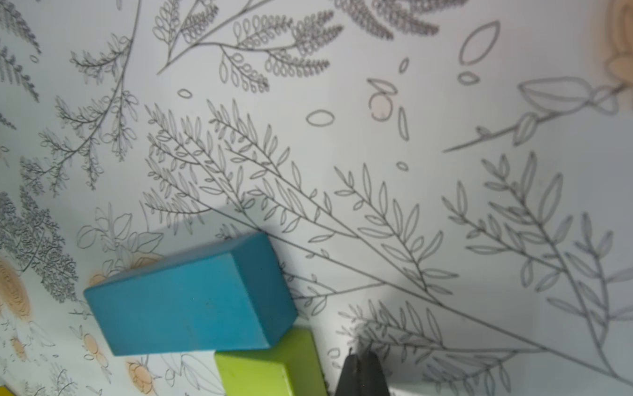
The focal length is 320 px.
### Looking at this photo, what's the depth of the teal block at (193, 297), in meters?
about 0.103 m

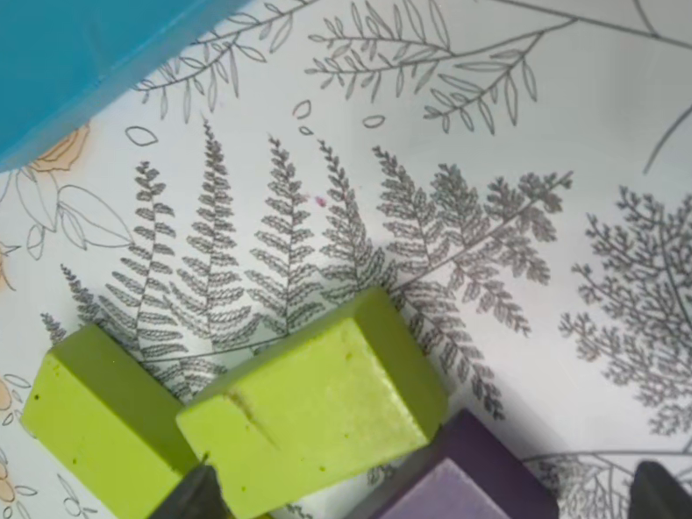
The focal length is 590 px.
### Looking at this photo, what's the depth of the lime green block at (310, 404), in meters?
about 0.133 m

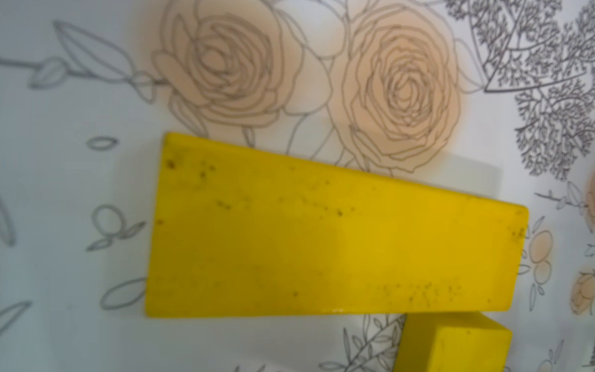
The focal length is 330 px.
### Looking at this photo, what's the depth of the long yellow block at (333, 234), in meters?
about 0.068 m

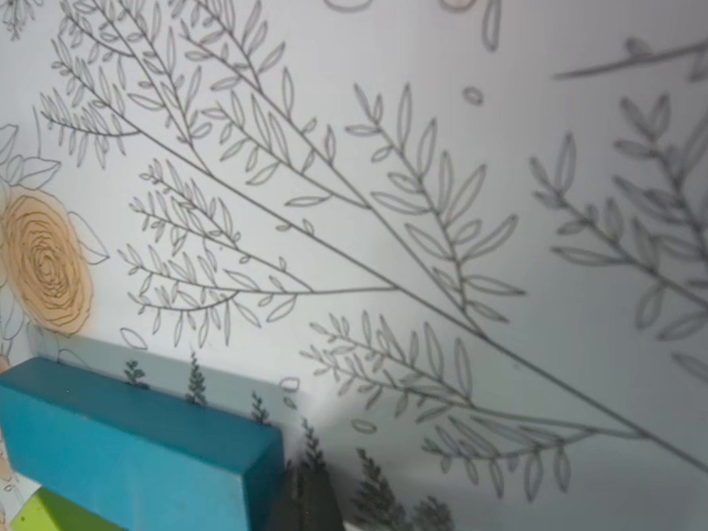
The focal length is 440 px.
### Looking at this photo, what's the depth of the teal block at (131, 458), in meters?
about 0.098 m

